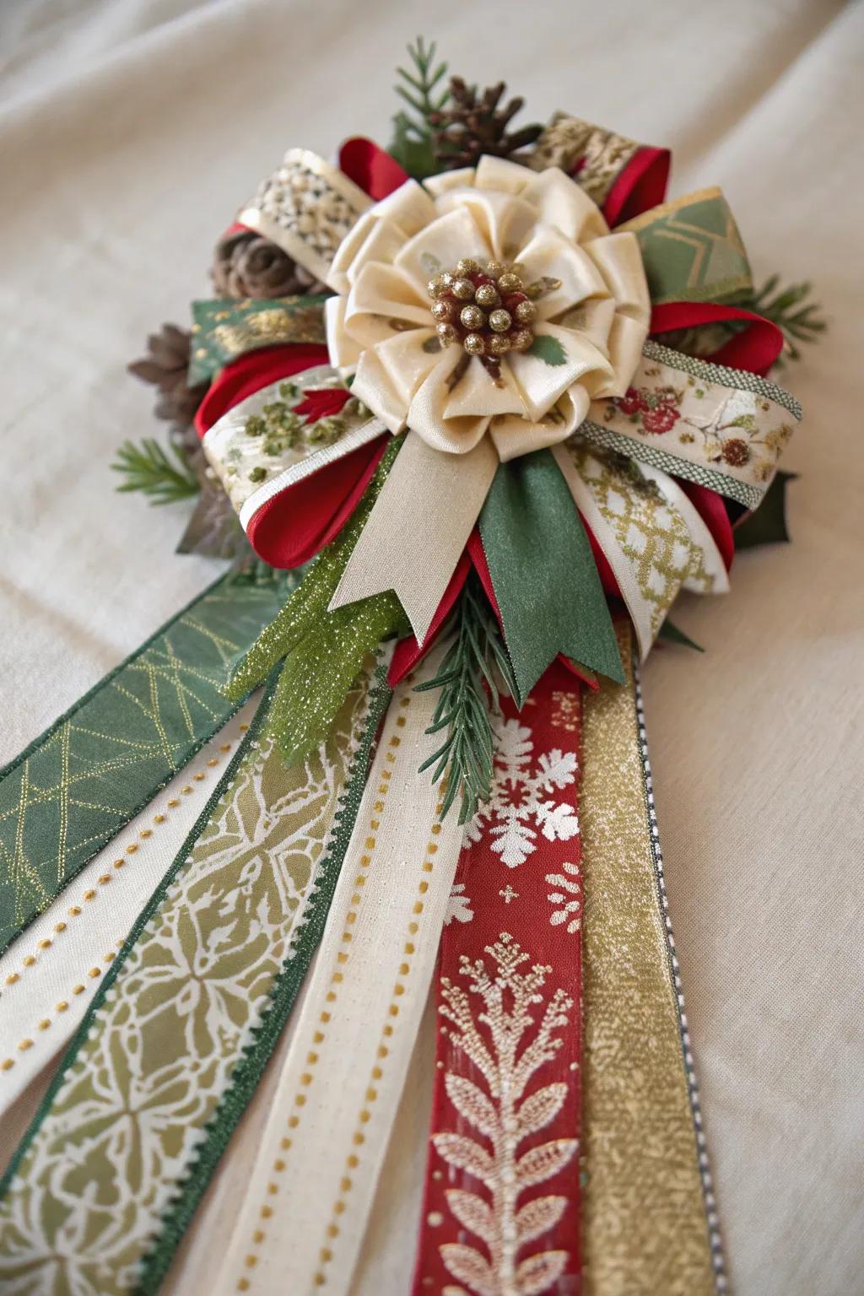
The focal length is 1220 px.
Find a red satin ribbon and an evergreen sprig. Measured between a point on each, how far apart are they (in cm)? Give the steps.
Red satin ribbon: pixel (738, 346), depth ~ 36.8 cm
Evergreen sprig: pixel (469, 704), depth ~ 33.8 cm
Difference in the image plane ~ 13.4 cm
Depth difference = 36.8 - 33.8 = 3.0 cm
Total distance = sqrt(difference in the image plane**2 + depth difference**2) = sqrt(13.4**2 + 3.0**2) = 13.7 cm
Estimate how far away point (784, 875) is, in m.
0.34
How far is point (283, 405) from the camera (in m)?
0.36
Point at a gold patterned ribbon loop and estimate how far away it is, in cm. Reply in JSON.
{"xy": [641, 533], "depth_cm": 34.7}
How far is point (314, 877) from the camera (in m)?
0.32
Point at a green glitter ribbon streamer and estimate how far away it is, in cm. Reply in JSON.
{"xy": [321, 639], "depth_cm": 34.1}
